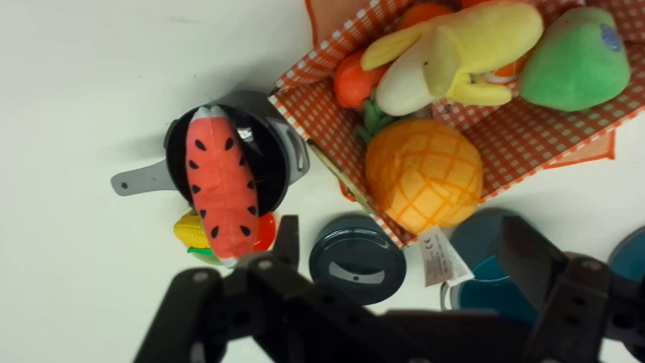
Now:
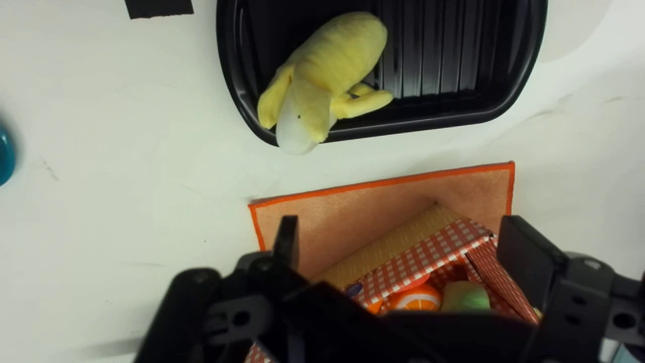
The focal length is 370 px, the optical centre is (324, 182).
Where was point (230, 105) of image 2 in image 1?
out of view
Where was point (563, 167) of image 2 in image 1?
out of view
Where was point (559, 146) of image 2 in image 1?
out of view
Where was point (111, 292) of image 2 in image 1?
[146, 64]
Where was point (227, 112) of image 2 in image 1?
out of view
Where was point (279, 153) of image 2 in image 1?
out of view
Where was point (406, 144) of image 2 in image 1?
out of view
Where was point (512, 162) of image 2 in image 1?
out of view
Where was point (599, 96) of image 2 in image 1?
out of view
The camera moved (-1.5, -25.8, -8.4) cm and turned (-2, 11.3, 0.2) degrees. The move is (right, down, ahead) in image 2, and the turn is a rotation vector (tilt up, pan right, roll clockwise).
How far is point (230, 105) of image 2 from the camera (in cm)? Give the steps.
Same point in image 1: out of view, so can't triangulate
Estimated depth ~ 33.1 cm
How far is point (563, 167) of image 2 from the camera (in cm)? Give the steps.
Same point in image 1: out of view, so can't triangulate
Estimated depth ~ 39.2 cm
